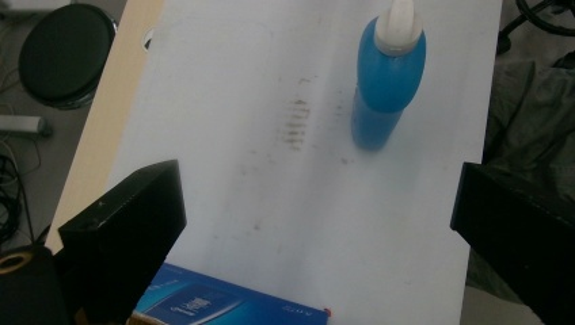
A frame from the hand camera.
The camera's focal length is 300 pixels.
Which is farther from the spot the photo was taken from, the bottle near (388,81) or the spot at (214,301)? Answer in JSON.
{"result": "spot at (214,301)"}
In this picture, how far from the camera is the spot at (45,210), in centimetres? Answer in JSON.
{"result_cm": 122.6}
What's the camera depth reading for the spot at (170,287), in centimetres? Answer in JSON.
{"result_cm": 30.4}
